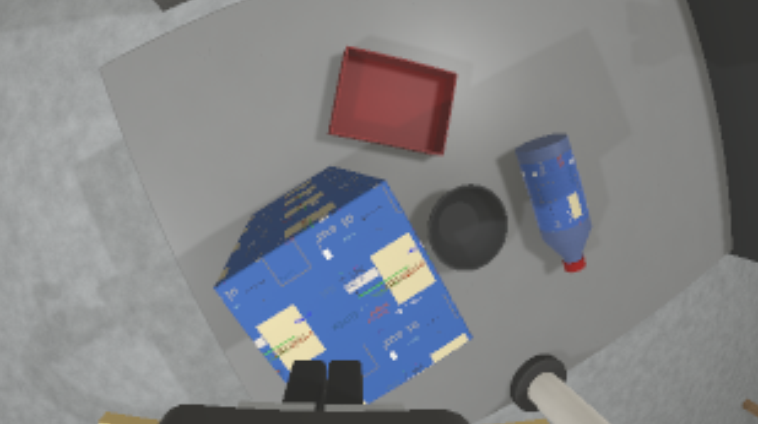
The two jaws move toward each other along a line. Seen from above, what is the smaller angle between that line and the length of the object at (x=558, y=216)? ~67°
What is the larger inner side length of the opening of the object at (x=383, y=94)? ~119 mm
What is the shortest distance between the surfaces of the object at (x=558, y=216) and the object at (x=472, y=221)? ~41 mm
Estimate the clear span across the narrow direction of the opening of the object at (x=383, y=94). ~90 mm
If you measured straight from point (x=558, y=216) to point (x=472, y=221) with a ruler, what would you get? ~103 mm
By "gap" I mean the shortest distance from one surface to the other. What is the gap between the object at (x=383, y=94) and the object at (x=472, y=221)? ~36 mm
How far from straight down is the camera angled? ~15°
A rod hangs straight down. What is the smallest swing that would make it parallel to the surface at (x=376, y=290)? ~90°
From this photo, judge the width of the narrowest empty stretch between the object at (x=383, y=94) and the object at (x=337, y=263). ~33 mm
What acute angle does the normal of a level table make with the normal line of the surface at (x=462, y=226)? ~1°
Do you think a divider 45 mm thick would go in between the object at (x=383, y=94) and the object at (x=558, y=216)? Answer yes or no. Yes
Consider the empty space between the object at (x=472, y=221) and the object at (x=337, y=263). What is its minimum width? ~50 mm
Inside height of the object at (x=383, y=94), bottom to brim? ~29 mm
